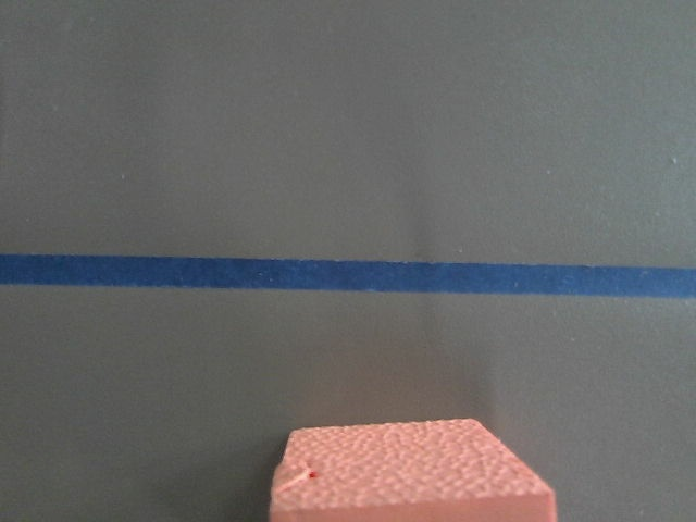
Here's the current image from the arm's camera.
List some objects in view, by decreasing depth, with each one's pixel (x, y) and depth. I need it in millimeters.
1. blue tape strip: [112, 271], 164 mm
2. pink foam block: [451, 470], 120 mm

